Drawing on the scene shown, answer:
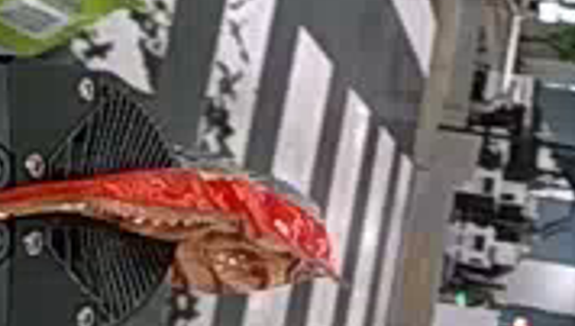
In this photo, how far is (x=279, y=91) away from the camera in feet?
10.366

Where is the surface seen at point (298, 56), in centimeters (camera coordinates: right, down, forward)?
(6.4, -49.5, 333.2)

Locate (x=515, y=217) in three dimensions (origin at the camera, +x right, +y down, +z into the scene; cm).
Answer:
(315.8, 75.8, 937.6)

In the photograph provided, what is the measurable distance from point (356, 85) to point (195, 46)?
2.036m

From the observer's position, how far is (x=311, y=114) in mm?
3590

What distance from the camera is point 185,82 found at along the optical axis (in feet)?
7.877

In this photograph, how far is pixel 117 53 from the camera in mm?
2038

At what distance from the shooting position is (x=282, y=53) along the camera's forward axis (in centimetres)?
312.9

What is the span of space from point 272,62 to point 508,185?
288.96 inches

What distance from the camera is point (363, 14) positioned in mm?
4229

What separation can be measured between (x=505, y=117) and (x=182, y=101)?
7.031 meters

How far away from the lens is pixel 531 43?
1459.2 centimetres

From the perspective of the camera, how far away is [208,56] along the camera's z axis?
2520mm

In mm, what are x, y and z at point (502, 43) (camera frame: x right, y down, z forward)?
(3208, -1792, 10227)

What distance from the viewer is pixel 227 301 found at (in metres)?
2.928

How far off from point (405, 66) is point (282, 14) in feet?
8.579
